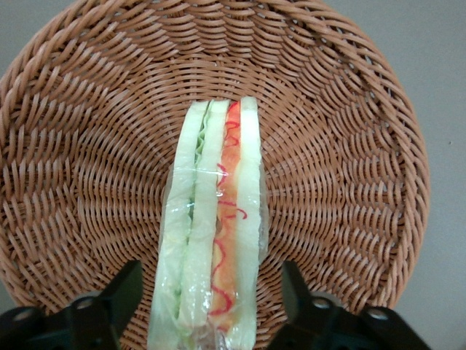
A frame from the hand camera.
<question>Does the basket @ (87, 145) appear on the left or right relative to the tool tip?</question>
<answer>Confirmed: left.</answer>
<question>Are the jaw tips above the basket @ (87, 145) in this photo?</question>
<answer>No.</answer>
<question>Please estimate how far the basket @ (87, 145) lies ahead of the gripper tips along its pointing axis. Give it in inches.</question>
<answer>Close to 2.7 in.</answer>
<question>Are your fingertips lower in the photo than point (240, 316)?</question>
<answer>No.</answer>
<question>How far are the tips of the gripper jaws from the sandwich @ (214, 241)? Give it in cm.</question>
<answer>Close to 3.6 cm.</answer>
